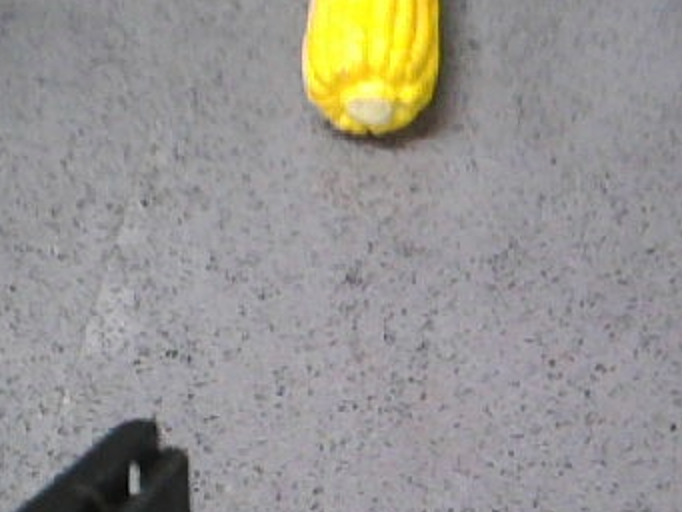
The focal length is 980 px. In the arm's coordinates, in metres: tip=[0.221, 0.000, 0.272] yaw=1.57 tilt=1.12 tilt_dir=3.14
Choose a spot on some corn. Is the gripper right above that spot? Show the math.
Corn: pixel (373, 45)
Spot straight below the gripper: below the picture
Offset right in the picture ~ -0.021 m
Offset up in the picture ~ 0.231 m
Picture right, in the arm's axes = (cos(yaw), sin(yaw)) = (cos(1.57), sin(1.57)) = (0.001, 1.000)
Picture up, in the arm's axes = (-sin(yaw), cos(yaw)) = (-1.000, 0.001)
Move = offset right * picture right + offset up * picture up = -0.021 * (0.001, 1.000) + 0.231 * (-1.000, 0.001) = (-0.231, -0.021) m
New position = tip + move = (0.221, 0.000) + (-0.231, -0.021) = (-0.010, -0.021) m
Length of the move = sqrt((-0.231)**2 + (-0.021)**2) = 0.232 m
Lined up (within 0.02 m)? 0.232 >= 0.02, so no
